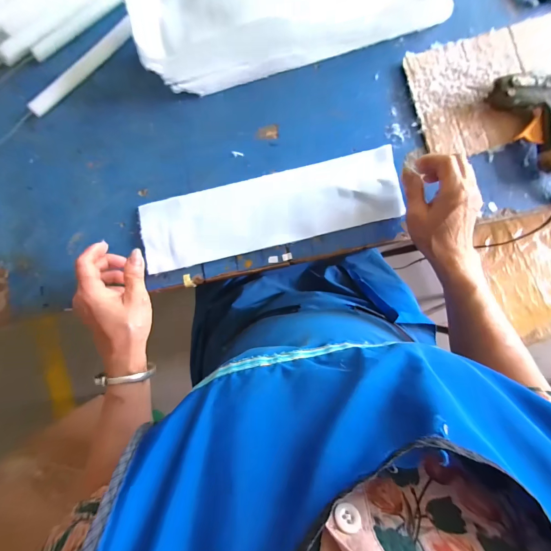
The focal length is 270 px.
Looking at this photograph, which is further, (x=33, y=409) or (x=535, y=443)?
(x=33, y=409)

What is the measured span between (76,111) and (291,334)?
1.326 ft

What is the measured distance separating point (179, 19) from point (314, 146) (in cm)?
20.4

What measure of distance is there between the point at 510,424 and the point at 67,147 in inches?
20.76

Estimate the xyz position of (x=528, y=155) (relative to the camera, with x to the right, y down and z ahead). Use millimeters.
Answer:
(335, -159, 354)

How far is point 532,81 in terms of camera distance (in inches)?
12.52

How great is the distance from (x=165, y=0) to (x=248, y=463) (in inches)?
17.70

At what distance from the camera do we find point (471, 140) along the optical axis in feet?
1.141

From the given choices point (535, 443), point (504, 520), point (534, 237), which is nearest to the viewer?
point (504, 520)

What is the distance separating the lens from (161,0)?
0.292 m

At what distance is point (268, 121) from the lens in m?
0.358

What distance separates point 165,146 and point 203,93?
0.087m

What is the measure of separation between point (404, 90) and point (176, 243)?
1.190 feet

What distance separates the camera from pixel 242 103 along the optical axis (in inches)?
14.07

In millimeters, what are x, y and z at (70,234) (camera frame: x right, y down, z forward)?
(-269, -54, 348)

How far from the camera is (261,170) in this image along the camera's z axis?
13.92 inches

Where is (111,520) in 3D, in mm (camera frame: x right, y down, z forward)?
(-93, 139, 151)

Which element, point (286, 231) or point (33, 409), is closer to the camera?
point (286, 231)

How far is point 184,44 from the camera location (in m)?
0.295

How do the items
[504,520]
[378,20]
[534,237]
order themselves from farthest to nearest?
[534,237] → [378,20] → [504,520]

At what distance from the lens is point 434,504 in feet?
0.448

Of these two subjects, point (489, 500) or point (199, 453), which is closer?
point (489, 500)

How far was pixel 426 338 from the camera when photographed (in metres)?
0.413
